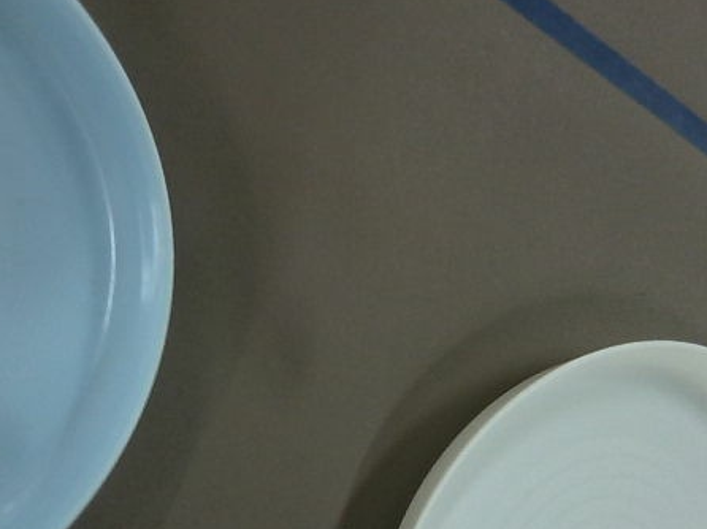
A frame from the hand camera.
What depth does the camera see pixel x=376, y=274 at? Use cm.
24.3

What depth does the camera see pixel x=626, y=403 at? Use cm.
27.6

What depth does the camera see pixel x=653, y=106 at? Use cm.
28.8

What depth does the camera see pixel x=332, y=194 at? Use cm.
23.6

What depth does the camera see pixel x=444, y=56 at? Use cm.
25.1

